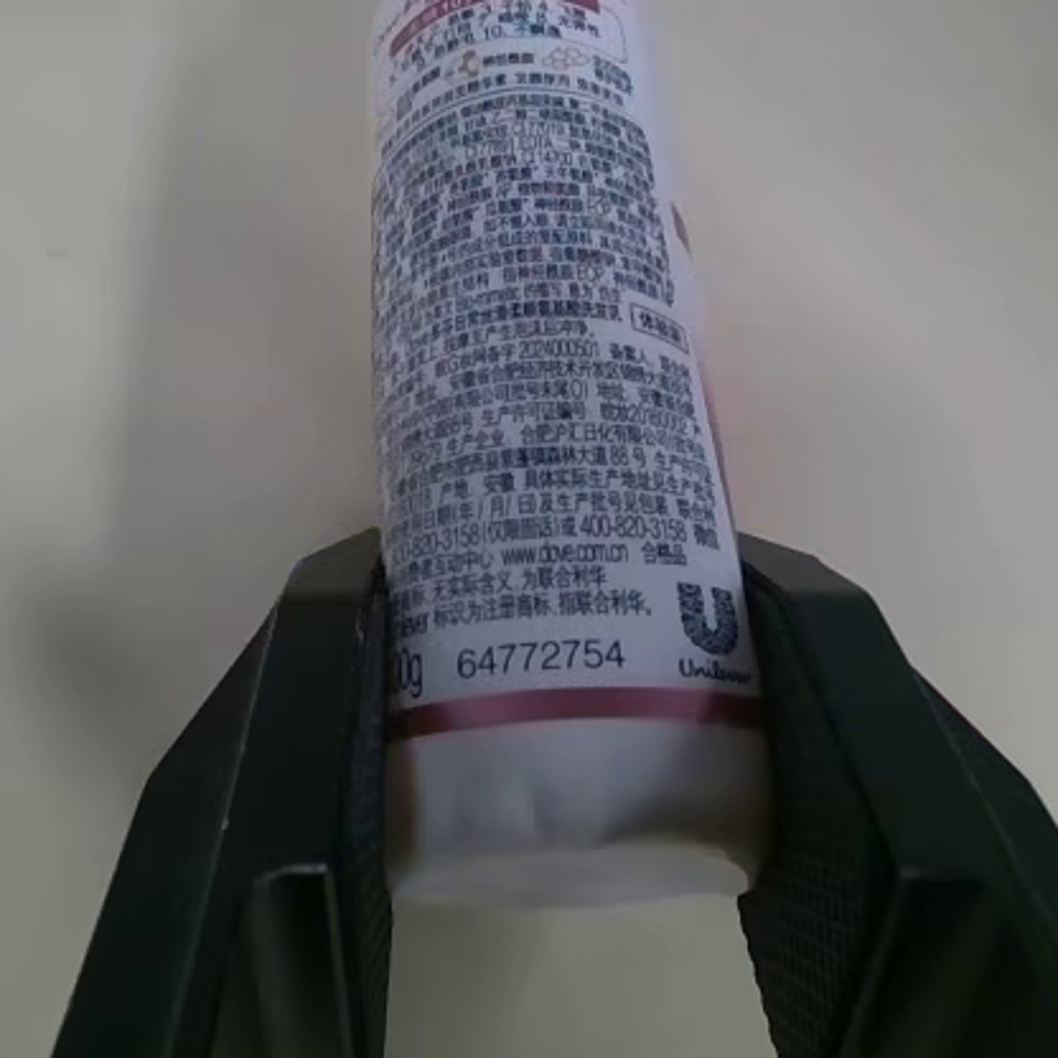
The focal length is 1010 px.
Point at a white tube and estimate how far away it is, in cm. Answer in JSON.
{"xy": [573, 680], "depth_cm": 7.0}
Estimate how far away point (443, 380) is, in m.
0.08
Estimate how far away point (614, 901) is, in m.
0.07
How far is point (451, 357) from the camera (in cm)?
8.3
